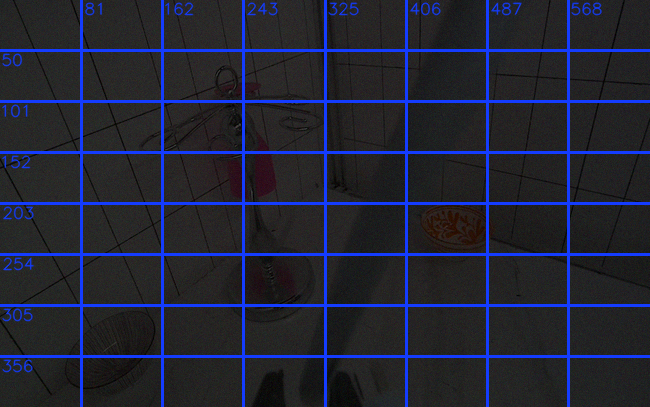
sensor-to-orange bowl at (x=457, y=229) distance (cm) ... 66.5
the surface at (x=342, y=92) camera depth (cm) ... 81.7
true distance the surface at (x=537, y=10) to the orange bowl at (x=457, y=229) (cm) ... 33.7
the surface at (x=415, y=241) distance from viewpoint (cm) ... 68.0
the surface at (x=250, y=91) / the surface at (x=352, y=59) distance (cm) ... 30.5
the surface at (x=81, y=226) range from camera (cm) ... 48.0
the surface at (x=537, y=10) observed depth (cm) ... 54.0
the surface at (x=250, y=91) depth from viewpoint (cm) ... 54.5
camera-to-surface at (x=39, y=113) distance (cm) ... 41.0
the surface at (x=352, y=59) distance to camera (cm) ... 76.3
